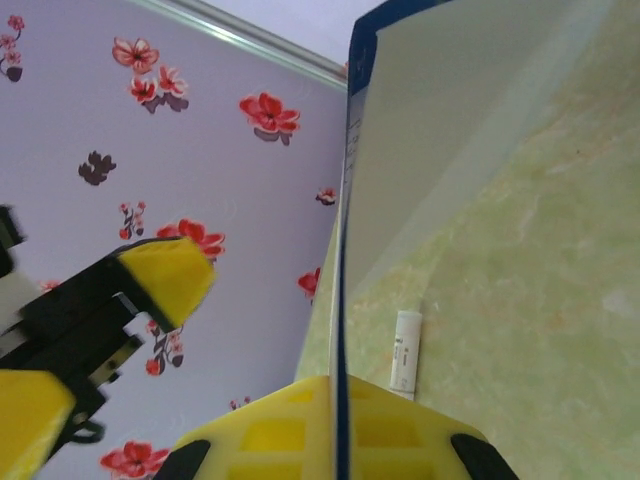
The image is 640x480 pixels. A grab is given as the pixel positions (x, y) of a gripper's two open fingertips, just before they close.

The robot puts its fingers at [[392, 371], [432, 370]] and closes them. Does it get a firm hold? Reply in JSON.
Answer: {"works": true}

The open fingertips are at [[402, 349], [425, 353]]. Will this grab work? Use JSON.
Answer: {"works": true}

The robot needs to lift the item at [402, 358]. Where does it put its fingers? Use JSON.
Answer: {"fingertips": [[406, 394], [420, 309]]}

